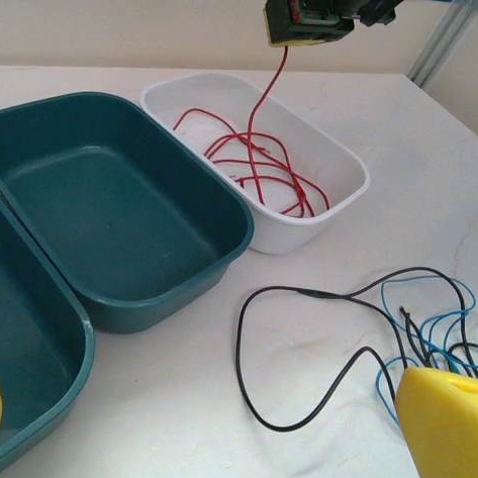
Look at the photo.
**Question:** What sign is the white plastic tray at 318,157's horizontal offset from centre if rightward counts as positive, negative or positive?
**Answer:** Positive.

**Question:** To put the white plastic tray at 318,157 at the image centre by sliding the object itself, should it move left or right?
**Answer:** Left.

**Question:** To push the dark teal plastic tray at 141,227 off the nearer of the photo's left and right edges, which side of it do I poke, left or right?
**Answer:** Right.

